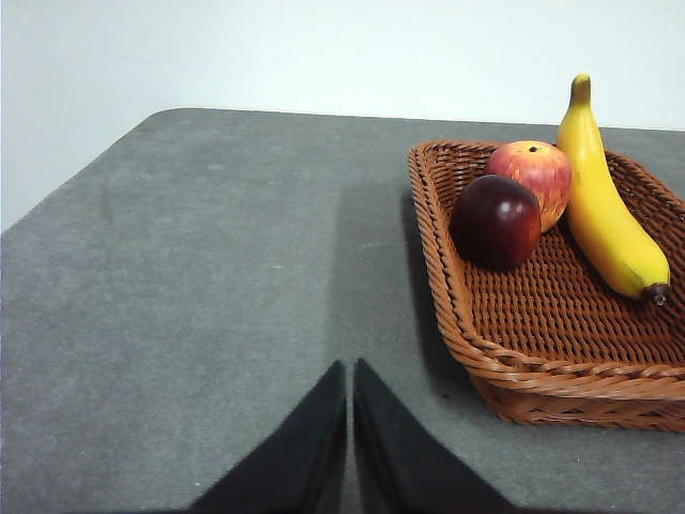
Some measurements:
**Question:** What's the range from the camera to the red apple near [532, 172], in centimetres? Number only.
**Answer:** 36.3

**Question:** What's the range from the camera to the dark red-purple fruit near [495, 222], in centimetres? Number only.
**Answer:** 32.8

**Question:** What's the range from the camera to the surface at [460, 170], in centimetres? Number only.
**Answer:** 43.8

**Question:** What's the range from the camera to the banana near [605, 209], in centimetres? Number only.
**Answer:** 36.0

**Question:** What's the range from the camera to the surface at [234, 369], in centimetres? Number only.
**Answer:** 27.6

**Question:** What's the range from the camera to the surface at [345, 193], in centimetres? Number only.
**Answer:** 47.5

